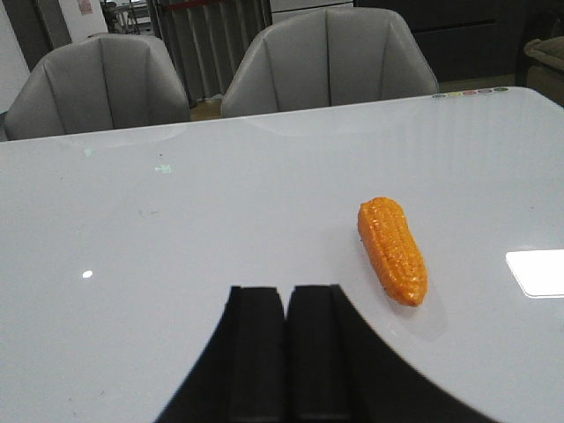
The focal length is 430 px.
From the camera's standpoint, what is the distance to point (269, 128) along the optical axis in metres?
0.81

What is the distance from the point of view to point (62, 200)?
0.65m

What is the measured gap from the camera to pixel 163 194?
61.8 cm

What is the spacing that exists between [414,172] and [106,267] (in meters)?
0.39

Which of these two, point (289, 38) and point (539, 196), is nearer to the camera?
point (539, 196)

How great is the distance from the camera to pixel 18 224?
0.60 metres

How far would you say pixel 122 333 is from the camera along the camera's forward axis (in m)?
0.38

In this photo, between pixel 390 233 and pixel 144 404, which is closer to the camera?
pixel 144 404

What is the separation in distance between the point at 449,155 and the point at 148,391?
1.567ft

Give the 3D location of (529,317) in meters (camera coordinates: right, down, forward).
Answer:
(0.189, 0.088, 0.331)

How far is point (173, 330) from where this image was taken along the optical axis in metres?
0.37

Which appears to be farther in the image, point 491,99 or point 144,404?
point 491,99

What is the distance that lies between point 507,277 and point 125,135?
75.0 centimetres

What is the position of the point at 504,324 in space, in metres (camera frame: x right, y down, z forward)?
(0.169, 0.093, 0.329)

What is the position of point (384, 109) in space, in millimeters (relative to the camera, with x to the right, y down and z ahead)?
(196, -171, 809)

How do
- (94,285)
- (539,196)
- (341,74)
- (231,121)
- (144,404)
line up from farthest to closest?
(341,74), (231,121), (539,196), (94,285), (144,404)

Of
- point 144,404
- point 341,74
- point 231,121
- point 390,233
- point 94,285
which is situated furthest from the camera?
point 341,74

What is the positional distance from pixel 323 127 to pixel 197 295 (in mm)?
452

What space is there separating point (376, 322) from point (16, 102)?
3.793ft

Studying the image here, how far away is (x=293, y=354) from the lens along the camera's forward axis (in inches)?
3.67

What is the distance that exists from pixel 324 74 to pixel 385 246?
750mm

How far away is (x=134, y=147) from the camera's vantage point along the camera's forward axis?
0.81m

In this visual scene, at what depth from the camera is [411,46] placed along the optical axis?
928mm
